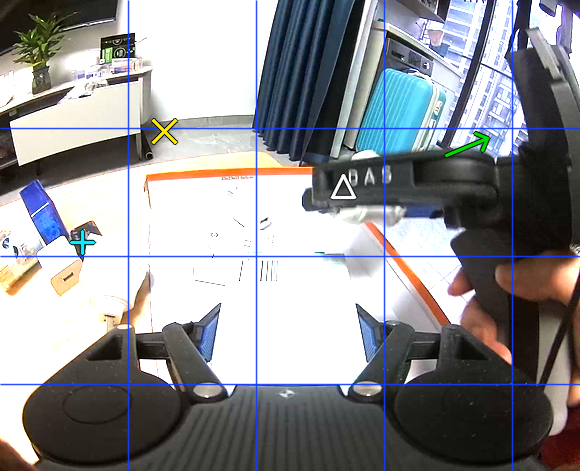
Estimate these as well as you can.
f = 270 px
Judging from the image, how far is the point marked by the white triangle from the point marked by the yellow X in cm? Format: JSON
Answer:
{"result_cm": 167.0}
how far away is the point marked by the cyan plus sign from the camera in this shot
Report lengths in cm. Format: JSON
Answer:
{"result_cm": 21.5}
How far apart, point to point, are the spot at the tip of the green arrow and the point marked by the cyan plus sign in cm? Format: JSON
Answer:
{"result_cm": 285.4}
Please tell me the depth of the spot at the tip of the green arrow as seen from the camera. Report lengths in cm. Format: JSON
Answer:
{"result_cm": 188.3}
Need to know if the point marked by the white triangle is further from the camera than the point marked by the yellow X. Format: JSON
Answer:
{"result": false}
